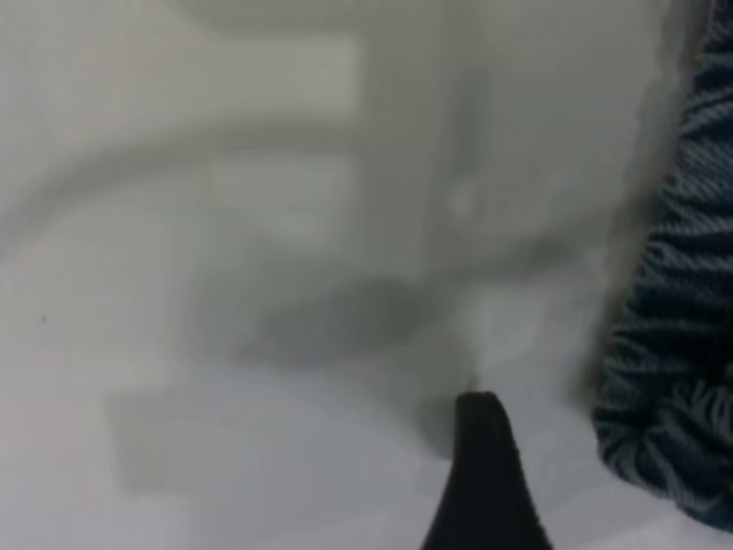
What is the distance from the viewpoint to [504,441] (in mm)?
108

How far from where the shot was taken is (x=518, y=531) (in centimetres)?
8.4

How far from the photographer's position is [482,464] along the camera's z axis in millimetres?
100

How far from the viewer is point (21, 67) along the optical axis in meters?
0.161

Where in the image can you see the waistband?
(676, 378)

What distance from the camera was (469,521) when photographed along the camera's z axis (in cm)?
8.6

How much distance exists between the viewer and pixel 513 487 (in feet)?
0.312

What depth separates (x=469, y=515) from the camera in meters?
0.088

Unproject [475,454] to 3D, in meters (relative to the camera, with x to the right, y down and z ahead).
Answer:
(0.015, 0.025, 0.103)

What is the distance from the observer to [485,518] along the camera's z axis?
0.087 meters
